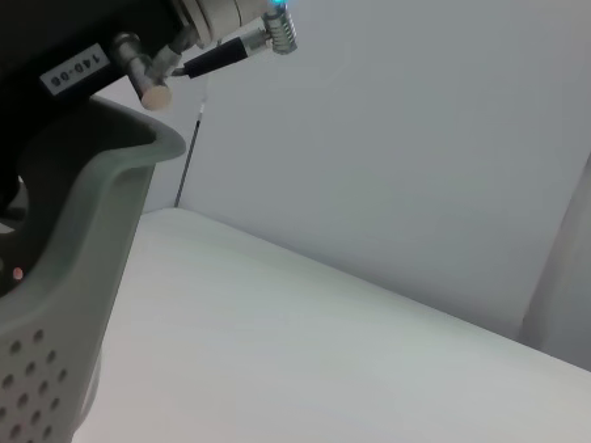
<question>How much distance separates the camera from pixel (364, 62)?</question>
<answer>About 79.0 centimeters.</answer>
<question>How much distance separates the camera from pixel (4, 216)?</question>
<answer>About 34.4 centimeters.</answer>
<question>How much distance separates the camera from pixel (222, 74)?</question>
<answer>About 82.6 centimeters.</answer>
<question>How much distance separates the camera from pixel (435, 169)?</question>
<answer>About 79.2 centimeters.</answer>
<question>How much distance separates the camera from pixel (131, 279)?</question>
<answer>About 63.7 centimeters.</answer>
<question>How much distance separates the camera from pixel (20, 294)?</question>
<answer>About 20.1 centimeters.</answer>
